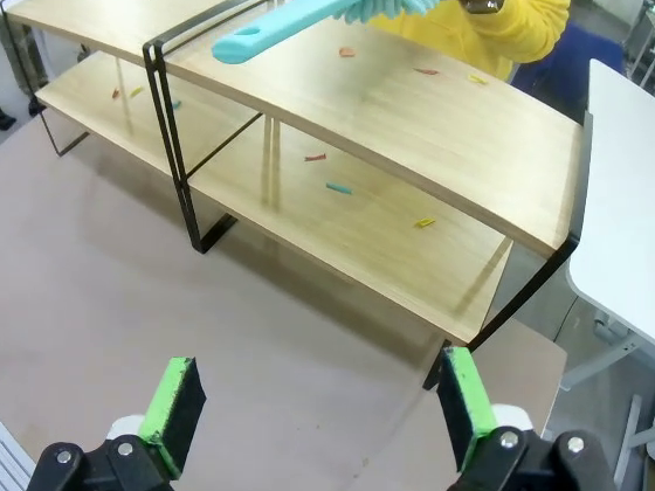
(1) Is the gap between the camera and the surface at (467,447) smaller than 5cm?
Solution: no
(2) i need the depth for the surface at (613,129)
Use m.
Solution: about 1.02m
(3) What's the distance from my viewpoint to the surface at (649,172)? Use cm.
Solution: about 94cm
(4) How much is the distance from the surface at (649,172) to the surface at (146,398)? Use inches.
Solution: about 51in
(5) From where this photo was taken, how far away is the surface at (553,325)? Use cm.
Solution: about 163cm
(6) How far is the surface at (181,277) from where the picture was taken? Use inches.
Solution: about 25in
